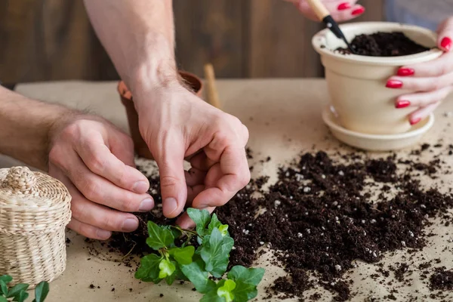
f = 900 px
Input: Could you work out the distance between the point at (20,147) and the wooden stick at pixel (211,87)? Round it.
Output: The real-world distance between the point at (20,147) and the wooden stick at pixel (211,87) is approximately 31 centimeters.
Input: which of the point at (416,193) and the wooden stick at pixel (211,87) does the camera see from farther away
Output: Ranking the point at (416,193) and the wooden stick at pixel (211,87) by depth, the farther comes out as the wooden stick at pixel (211,87).
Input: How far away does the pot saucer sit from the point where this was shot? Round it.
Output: Along the camera's viewing axis, the pot saucer is 113 centimeters out.
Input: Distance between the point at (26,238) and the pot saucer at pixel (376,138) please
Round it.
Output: The 3D distance between the point at (26,238) and the pot saucer at pixel (376,138) comes to 47 centimeters.
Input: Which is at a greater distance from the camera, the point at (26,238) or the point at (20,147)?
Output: Comparing the point at (20,147) and the point at (26,238), the more distant object is the point at (20,147).
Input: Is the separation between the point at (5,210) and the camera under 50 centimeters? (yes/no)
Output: no
